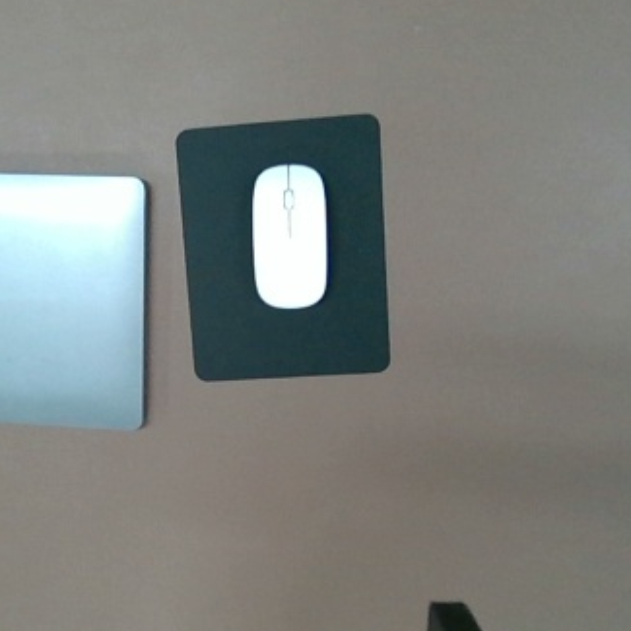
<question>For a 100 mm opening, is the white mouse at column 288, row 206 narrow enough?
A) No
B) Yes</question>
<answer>B)</answer>
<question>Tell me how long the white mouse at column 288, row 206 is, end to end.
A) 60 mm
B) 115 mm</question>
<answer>B)</answer>
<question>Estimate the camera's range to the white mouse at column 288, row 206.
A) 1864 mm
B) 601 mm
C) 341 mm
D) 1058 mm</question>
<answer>B)</answer>
